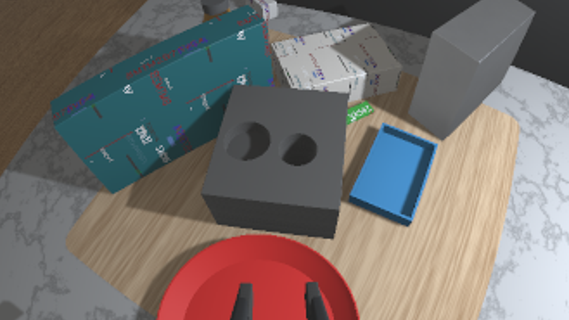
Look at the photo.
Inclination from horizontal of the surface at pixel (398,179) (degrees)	0
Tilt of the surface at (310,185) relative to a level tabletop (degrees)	0
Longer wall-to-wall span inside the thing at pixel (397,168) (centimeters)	10.0
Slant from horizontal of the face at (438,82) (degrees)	90
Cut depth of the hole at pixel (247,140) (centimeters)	1.6
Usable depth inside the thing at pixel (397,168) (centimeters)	1.3
